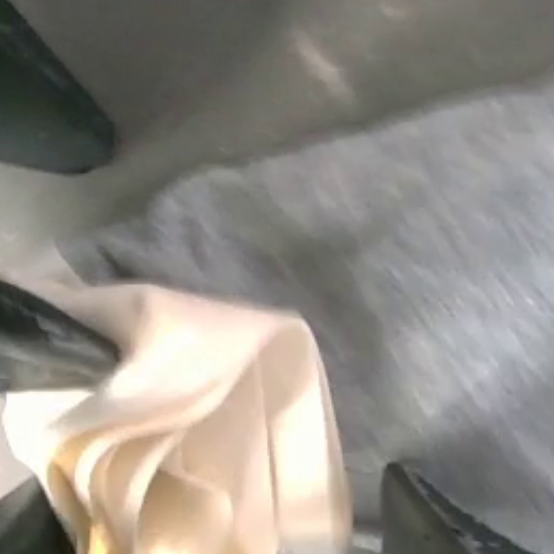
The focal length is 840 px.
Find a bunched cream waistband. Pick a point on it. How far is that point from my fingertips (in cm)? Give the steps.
Where the fingertips would meet: pixel (229, 482), depth ~ 14.9 cm
Bunched cream waistband: pixel (208, 469), depth ~ 13.5 cm
Forward = object depth - fingertip depth = 13.5 - 14.9 = -1.4 cm
Right of the fingertips ~ -0.3 cm
Down from the fingertips ~ -0.4 cm
Total distance = sqrt(forward**2 + right**2 + down**2) = sqrt((-1.4)**2 + (-0.3)**2 + (-0.4)**2) = 1.5 cm
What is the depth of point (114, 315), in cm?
13.6
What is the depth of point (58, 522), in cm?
12.8
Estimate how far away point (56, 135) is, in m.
0.14
